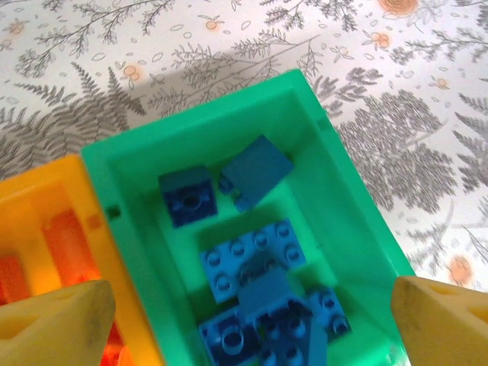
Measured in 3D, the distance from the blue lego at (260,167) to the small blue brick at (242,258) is 5.9 cm.
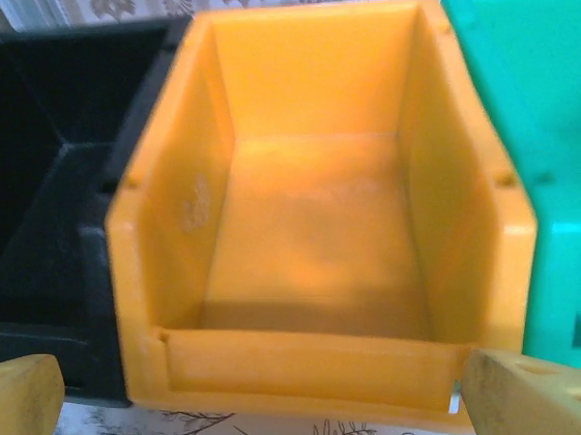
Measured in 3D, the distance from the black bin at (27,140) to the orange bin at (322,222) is 18.5 cm.
